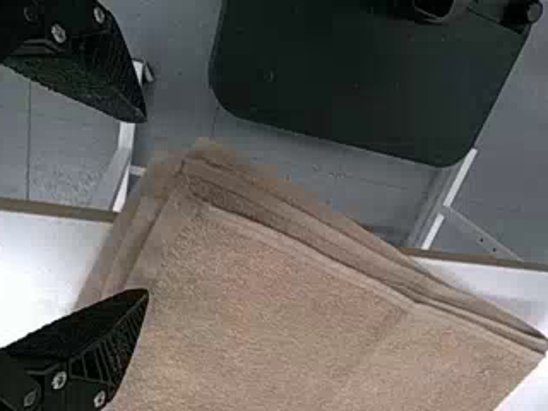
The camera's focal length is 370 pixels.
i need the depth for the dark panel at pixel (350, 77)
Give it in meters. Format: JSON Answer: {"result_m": 0.694}
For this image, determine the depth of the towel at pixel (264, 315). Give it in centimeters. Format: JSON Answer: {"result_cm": 26.0}
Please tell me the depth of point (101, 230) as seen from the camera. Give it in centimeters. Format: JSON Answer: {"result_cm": 21.9}
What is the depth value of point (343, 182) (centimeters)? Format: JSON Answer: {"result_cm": 117.0}
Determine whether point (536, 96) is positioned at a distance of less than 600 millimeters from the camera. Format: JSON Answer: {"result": false}
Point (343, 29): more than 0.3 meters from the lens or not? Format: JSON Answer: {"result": true}
